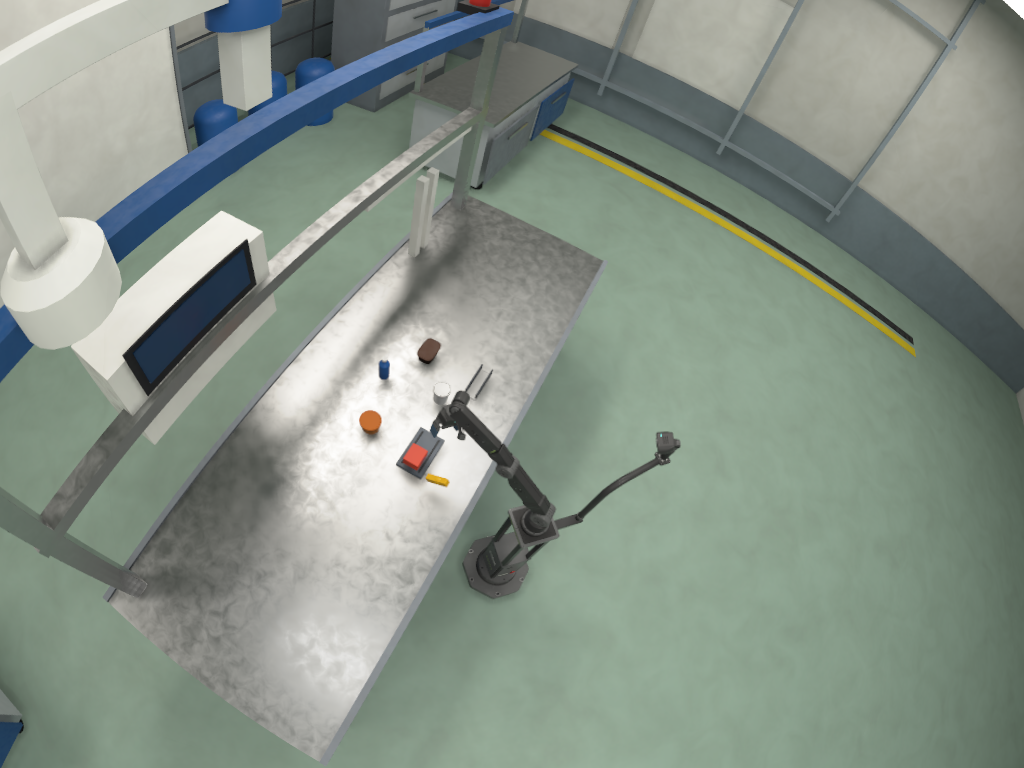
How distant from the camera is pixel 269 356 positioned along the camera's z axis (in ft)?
11.20

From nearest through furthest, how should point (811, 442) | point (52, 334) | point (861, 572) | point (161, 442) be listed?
1. point (52, 334)
2. point (161, 442)
3. point (861, 572)
4. point (811, 442)

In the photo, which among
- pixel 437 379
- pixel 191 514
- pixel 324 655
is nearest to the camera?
pixel 324 655

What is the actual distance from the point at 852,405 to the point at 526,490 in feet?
14.13

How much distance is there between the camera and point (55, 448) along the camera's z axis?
260.4 cm

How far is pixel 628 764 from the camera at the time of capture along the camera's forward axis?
2469 millimetres

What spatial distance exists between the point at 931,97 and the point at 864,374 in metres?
3.71

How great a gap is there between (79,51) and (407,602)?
205.6cm

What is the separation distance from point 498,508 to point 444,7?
583.5cm

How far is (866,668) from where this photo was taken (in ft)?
10.00

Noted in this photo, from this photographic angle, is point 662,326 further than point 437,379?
Yes

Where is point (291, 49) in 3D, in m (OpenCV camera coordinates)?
(-2.878, -4.365, 5.392)

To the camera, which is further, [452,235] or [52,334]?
[452,235]

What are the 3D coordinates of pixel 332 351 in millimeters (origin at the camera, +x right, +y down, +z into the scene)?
(-905, -164, 2514)

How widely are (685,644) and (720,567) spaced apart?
2.078 feet

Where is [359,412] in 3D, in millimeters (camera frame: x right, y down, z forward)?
(-717, 134, 2372)

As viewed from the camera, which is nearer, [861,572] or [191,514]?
[191,514]

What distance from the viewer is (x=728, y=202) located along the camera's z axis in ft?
19.85

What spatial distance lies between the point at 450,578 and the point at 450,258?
6.248 ft

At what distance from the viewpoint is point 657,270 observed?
4.87 metres

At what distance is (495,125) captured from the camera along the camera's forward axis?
418.4cm

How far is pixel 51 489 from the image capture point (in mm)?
2459

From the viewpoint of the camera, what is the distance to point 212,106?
3795 millimetres
